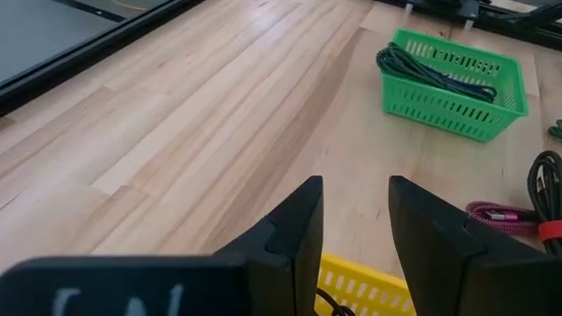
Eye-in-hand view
Prompt: Suppose the image is mirrored so that its left and right trade places. Is the green basket at (x=466, y=116) then on the right or left side?
Options: left | right
Response: left

Prompt: Which thirds line would the green basket at (x=466, y=116) have to cross the centre of the frame to reach: right or left?
Options: left | right
Response: left

